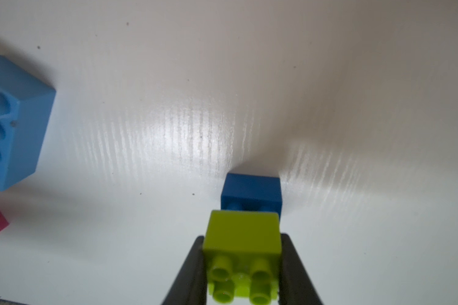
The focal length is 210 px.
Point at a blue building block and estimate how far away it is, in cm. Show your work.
Location: (249, 192)
Endpoints: (222, 190), (281, 197)
Apparent span = sqrt((281 - 222)^2 + (197 - 190)^2) = 59 px
Actual span ≈ 3.2 cm
Distance from the camera = focal length * actual span / apparent span = 210 * 3.2 / 59 = 11.4 cm
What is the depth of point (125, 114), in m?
0.11
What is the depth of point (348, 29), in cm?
9.4
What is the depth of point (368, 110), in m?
0.11
